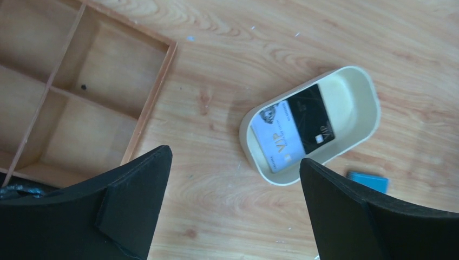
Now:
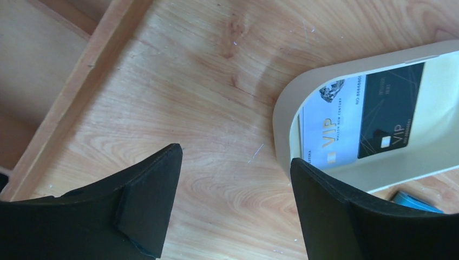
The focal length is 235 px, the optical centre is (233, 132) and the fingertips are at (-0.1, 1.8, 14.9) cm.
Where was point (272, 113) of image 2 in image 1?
[239, 140]
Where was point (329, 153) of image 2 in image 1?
[285, 155]
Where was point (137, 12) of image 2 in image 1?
[152, 104]
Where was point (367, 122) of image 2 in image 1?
[301, 129]
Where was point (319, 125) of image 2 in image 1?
[271, 139]
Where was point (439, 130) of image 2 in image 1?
[352, 123]
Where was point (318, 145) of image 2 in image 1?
[275, 152]
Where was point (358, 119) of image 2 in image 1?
[294, 129]
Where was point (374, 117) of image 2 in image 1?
[304, 126]
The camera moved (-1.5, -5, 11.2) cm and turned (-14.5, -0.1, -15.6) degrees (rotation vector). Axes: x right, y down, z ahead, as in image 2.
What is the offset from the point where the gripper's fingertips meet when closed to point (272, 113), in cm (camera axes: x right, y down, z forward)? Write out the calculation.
In image 1: (239, 140)
Lens distortion: small
Without the rotation = (239, 140) rotated by (14.5, 0.1, 15.6) degrees = (245, 82)
Shift in y = 82 − 113 = -31 px
Pixels from centre = 82 − 132 = -50 px
Depth = (focal length × move down − pixels from centre × move ahead) ÷ shift = (235 × (-5) − (-50) × 11.2) ÷ (-31) = (-1175 − (-560)) ÷ (-31) = -615 ÷ (-31) = 19.8 cm
Right of the camera = (x − centre x) × depth ÷ focal length = (272 − 233) × 19.8 ÷ 235 = 3.3 cm
Down from the camera = (y − centre y) × depth ÷ focal length = (113 − 132) × 19.8 ÷ 235 = -1.6 cm
Offset = (right, down, depth) − fingertips = (3.3, -1.6, 19.8) − (-0.1, 1.8, 14.9) = (3.4, -3.4, 4.9) cm
Would the fingertips close on that exact spot? no
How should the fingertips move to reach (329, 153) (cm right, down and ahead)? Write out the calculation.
In image 1: (285, 155)
Lens distortion: small
Without the rotation = (285, 155) rotated by (14.5, 0.1, 15.6) degrees = (285, 109)
Shift in x = 285 − 329 = -44 px
Pixels from centre = 285 − 233 = 52 px
Depth = (focal length × move right − pixels from centre × move ahead) ÷ shift = (235 × (-1.5) − 52 × 11.2) ÷ (-44) = (-352.5 − 582.4) ÷ (-44) = -934.9 ÷ (-44) = 21.2 cm
Right of the camera = (x − centre x) × depth ÷ focal length = (329 − 233) × 21.2 ÷ 235 = 8.7 cm
Down from the camera = (y − centre y) × depth ÷ focal length = (153 − 132) × 21.2 ÷ 235 = 1.9 cm
Offset = (right, down, depth) − fingertips = (8.7, 1.9, 21.2) − (-0.1, 1.8, 14.9) = (8.8, 0.1, 6.3) cm
Would the fingertips close on that exact spot? no
